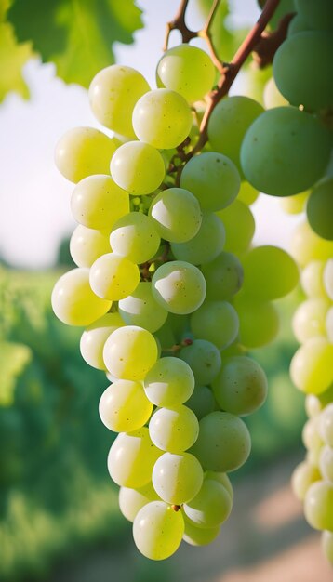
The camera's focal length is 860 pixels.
From the lens, the green grape at (232, 125) is about 268 millimetres away.
The point at (130, 358) sits 243 millimetres from the camera.
In this image, the depth of the point at (134, 82) is roughly 261 millimetres.
The point at (145, 281) has a depth from the camera of 261 millimetres.
The estimated depth of the point at (122, 392) from the camera is 251 millimetres.
